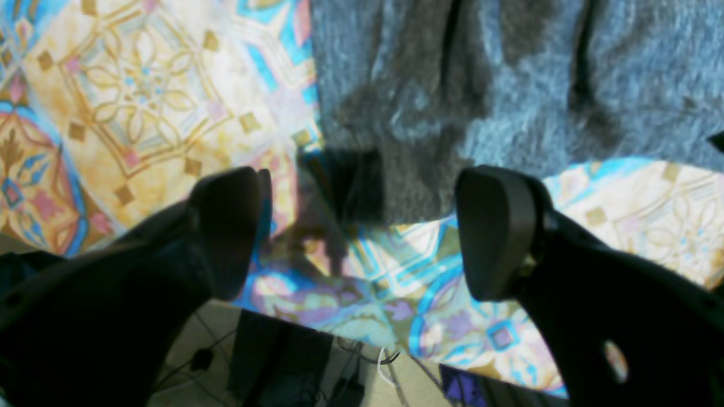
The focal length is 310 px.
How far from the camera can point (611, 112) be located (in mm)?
120

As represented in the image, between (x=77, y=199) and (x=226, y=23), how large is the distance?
4.12 inches

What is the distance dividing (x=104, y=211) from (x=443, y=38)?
0.539 ft

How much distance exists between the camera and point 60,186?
0.144 m

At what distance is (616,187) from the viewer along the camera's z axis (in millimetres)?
125

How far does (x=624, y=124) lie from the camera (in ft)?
0.391

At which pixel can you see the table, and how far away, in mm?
(139, 99), 135 mm

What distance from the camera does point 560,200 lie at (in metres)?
0.127

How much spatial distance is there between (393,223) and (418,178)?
0.071 feet

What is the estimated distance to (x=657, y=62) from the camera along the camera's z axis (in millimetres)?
115

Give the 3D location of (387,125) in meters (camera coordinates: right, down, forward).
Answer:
(0.010, -0.031, 0.123)

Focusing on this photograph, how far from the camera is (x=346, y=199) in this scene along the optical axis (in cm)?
13.2

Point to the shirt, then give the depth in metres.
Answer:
[512, 82], 0.117 metres

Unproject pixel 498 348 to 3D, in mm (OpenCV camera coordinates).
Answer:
(63, 67, 140)

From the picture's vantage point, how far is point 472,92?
0.119 m

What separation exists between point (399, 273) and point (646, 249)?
0.341 feet
